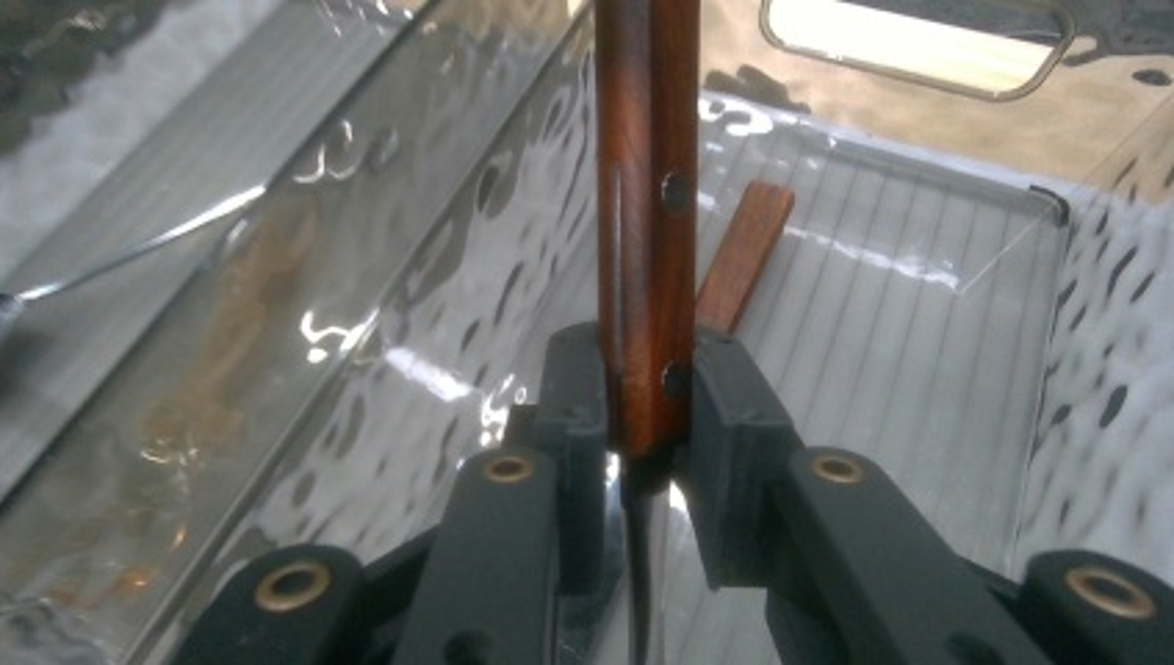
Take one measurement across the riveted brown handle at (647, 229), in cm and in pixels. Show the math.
True size: about 1.3 cm
Edges: (599, 229), (693, 229)
Apparent size = 693 - 599 = 94 px
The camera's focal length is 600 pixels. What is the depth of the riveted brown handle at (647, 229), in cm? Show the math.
Distance = focal length * true size / apparent size = 600 * 1.3 / 94 = 8.3 cm
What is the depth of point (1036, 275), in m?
0.195
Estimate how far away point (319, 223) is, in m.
0.149
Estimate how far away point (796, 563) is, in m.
0.067
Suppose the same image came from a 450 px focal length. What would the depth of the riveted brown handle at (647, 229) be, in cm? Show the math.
Distance = focal length * true size / apparent size = 450 * 1.3 / 94 = 6.2 cm
